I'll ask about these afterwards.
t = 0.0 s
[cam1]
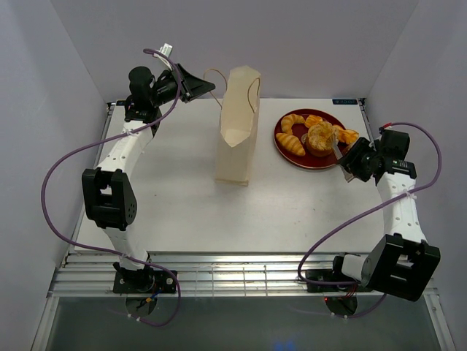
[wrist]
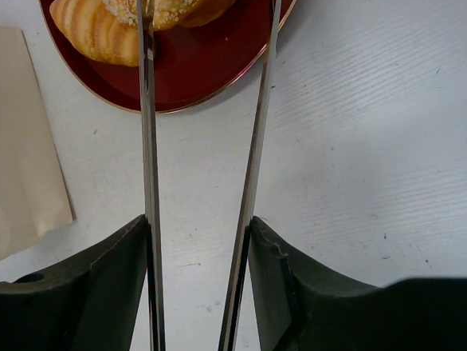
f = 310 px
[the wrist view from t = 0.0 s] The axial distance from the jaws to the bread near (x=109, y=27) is 21.6 centimetres.
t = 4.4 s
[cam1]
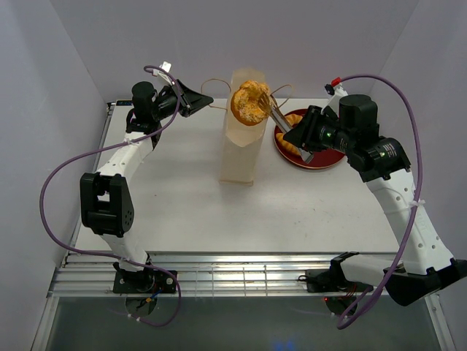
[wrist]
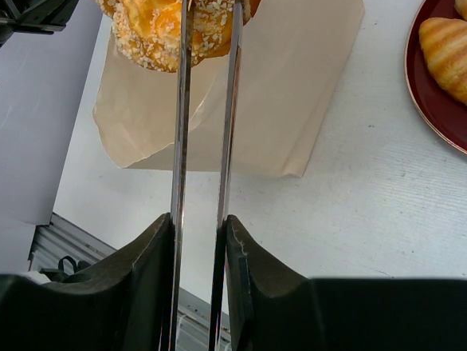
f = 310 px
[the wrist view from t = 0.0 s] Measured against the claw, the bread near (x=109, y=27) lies left.
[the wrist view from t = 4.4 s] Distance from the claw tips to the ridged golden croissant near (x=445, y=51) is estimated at 38.1 centimetres.
